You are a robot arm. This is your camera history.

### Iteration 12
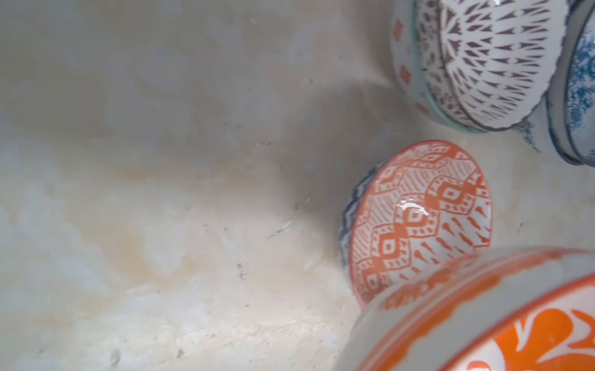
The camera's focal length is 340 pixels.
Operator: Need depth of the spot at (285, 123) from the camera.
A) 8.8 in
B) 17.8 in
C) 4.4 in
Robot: A
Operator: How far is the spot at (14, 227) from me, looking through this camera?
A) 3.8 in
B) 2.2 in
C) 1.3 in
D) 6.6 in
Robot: D
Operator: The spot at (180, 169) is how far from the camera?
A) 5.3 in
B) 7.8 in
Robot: B

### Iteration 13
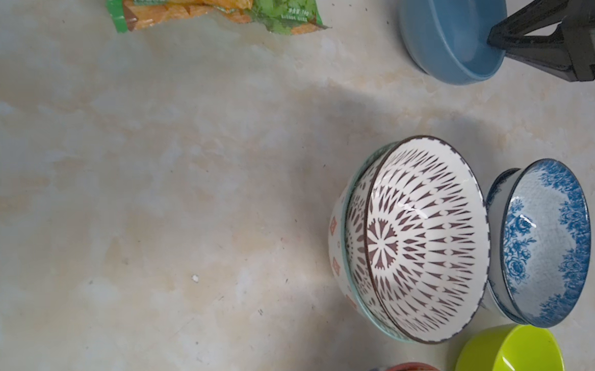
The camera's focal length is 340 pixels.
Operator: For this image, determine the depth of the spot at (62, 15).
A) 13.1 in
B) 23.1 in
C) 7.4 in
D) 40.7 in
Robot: C
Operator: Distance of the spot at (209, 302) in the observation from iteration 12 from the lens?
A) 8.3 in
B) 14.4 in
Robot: A
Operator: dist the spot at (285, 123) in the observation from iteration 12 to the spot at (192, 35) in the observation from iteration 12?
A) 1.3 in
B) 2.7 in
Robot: B
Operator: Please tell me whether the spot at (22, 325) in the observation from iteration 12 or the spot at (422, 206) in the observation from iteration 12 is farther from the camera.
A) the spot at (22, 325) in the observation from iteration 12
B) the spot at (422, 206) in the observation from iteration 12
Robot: B
